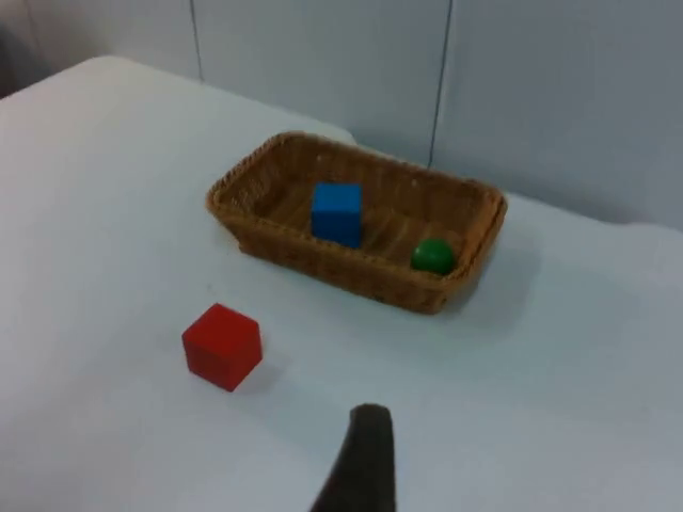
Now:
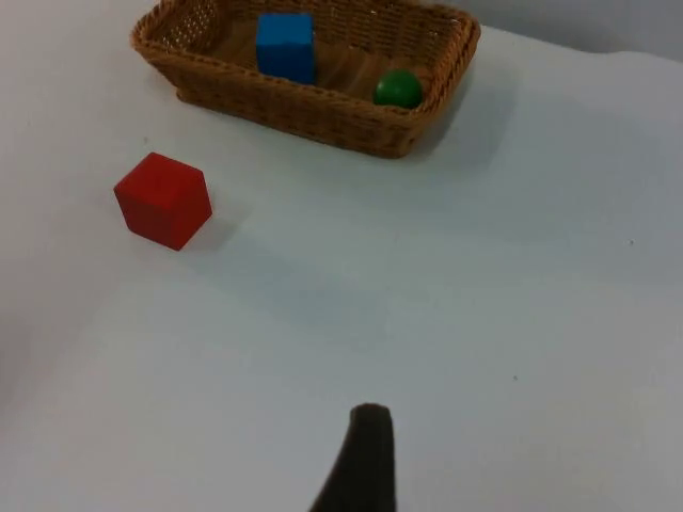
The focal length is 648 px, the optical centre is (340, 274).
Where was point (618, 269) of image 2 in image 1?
[633, 434]
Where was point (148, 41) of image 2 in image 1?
[220, 204]
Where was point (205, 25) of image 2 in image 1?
[267, 186]
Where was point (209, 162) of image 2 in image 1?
[263, 309]
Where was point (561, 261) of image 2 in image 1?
[580, 423]
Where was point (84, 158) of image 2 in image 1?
[155, 301]
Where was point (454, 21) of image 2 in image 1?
[484, 196]
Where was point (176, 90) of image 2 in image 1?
[238, 243]
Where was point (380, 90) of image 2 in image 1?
[417, 254]
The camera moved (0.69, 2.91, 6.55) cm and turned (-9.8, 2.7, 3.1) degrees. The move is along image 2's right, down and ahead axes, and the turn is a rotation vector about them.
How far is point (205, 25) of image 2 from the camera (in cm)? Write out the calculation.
Same point in image 1: (267, 186)
Lens distortion: small
Without the rotation = (267, 186) rotated by (9.8, -2.7, -3.1) degrees = (224, 73)
Shift in y = 73 - 25 = 48 px
Pixels from centre = 73 - 274 = -201 px
Depth = (focal length · move down - pixels from centre · move ahead) / shift = (648 · 2.91 - (-201) · 6.55) / 48 = (1885.68 - (-1316.55)) / 48 = 3202.23 / 48 = 66.7 cm
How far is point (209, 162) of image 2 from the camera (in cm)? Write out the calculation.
Same point in image 1: (263, 309)
Lens distortion: small
Without the rotation = (263, 309) rotated by (9.8, -2.7, -3.1) degrees = (230, 203)
Shift in y = 203 - 162 = 41 px
Pixels from centre = 203 - 274 = -71 px
Depth = (focal length · move down - pixels from centre · move ahead) / shift = (648 · 2.91 - (-71) · 6.55) / 41 = (1885.68 - (-465.05)) / 41 = 2350.73 / 41 = 57.3 cm
